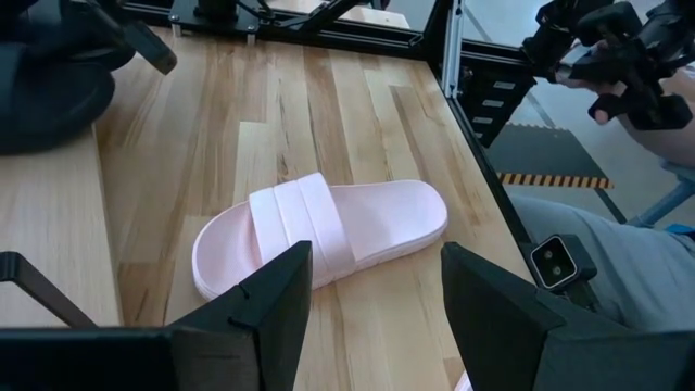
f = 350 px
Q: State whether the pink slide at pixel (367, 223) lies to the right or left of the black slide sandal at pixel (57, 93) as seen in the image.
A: Right.
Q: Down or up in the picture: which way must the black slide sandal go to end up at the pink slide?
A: Down.
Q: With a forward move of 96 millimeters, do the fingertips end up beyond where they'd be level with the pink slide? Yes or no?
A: No.
